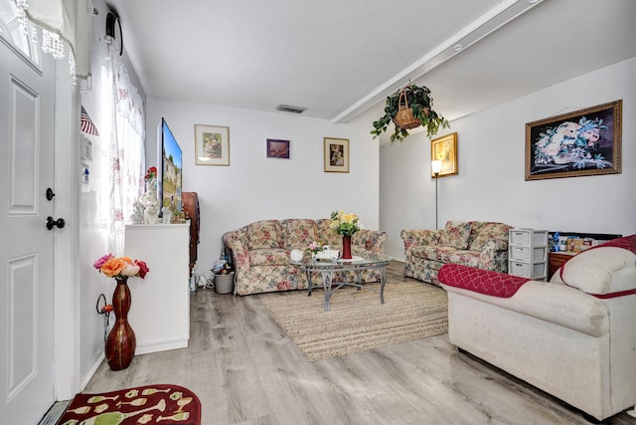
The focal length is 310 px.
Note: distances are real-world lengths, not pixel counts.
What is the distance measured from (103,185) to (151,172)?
36cm

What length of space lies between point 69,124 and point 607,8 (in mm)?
3800

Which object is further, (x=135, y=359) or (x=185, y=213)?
(x=185, y=213)

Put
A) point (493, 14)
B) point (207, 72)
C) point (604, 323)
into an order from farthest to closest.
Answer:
point (207, 72) → point (493, 14) → point (604, 323)

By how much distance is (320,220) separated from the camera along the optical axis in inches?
201

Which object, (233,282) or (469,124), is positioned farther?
(469,124)

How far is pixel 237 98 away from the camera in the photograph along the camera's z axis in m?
4.34

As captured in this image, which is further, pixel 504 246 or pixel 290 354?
pixel 504 246

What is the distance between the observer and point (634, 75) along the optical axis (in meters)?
3.13

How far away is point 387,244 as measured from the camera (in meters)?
7.09

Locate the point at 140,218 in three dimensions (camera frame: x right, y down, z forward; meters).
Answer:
(-1.60, 0.05, 2.81)

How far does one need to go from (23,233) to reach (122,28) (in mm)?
2149

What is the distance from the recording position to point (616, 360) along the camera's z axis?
149 centimetres

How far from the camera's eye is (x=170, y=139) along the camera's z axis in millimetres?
2990

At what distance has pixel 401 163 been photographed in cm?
660

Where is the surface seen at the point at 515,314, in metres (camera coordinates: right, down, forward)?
(1.13, 0.58, 1.78)

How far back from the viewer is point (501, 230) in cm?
408

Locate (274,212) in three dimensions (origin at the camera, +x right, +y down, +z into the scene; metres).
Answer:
(-0.70, 0.00, 5.03)

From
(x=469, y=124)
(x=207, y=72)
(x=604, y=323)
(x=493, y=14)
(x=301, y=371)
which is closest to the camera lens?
(x=604, y=323)

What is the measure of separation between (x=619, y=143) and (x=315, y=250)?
133 inches

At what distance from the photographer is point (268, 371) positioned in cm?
200

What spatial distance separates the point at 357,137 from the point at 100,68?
4130 mm

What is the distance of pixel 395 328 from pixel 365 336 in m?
0.33
